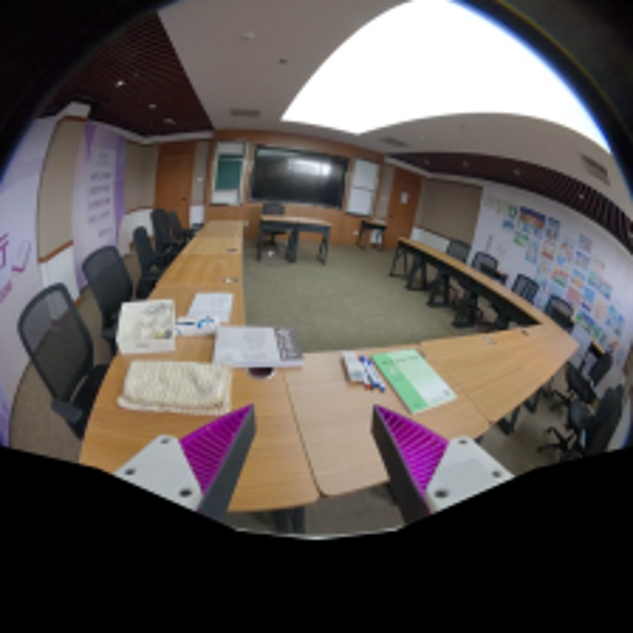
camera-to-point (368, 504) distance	96 cm
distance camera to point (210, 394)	55 cm
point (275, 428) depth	55 cm
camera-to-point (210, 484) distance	7 cm
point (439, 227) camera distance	582 cm
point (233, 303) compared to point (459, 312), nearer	point (233, 303)
